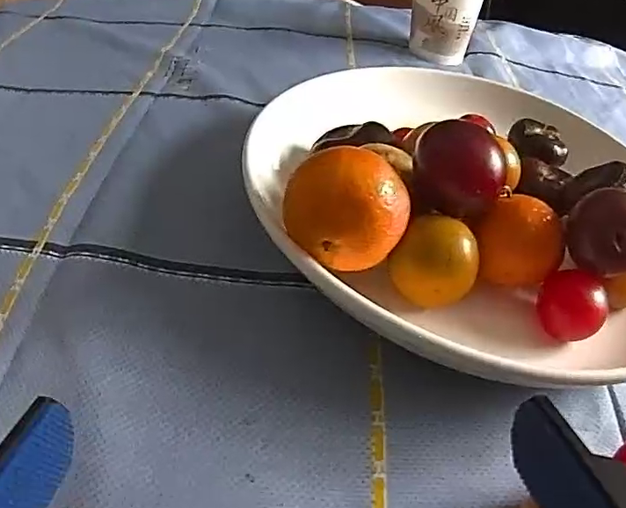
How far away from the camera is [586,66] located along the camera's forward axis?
53.6cm

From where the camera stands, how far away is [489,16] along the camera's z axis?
114.9cm

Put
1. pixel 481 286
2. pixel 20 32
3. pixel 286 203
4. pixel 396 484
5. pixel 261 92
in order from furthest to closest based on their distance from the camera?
pixel 20 32 → pixel 261 92 → pixel 481 286 → pixel 286 203 → pixel 396 484

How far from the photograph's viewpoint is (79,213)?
25.5cm

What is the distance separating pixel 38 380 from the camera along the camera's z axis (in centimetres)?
18.3

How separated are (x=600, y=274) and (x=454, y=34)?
12.45 inches

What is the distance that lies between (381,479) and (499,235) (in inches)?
4.22

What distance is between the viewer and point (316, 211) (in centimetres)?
18.8

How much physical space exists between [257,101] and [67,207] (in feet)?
0.520

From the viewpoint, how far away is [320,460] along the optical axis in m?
0.176

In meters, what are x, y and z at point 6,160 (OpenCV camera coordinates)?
(-0.182, -0.056, 0.282)

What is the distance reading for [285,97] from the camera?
0.961ft

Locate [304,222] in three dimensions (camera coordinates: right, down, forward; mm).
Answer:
(-3, -11, 191)

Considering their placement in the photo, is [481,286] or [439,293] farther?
[481,286]

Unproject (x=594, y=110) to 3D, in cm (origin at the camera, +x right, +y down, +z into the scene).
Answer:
(26.2, -13.2, 44.1)

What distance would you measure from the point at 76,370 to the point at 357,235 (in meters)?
0.117

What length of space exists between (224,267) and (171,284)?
25 millimetres

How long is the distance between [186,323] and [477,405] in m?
0.120

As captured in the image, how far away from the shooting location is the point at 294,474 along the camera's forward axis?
17.1 centimetres

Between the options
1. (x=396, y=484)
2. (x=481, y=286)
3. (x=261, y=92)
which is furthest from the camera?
(x=261, y=92)

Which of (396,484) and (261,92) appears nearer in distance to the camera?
(396,484)

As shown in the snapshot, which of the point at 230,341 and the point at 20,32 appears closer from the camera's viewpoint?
the point at 230,341

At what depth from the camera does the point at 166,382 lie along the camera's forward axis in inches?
7.52
